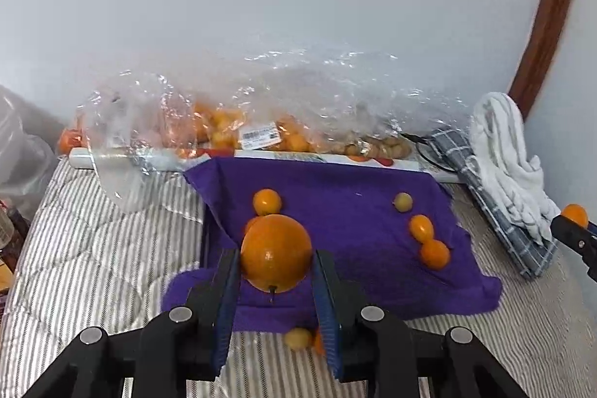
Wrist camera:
**Question:** If the small orange at (435, 255) were shoved sideways into the round orange at (278, 246), which side of the small orange at (435, 255) would take the hit, right or left, as the camera sees it?
**Answer:** Left.

**Question:** If a robot cleared objects in order of distance from the camera, farthest first, would the round orange at (278, 246) be cleared before the small orange at (435, 255)?
**Answer:** No.

**Question:** To help a person at the camera spot the small orange at (435, 255), should I tell them it's left or right of the round orange at (278, 246)?
**Answer:** Right.

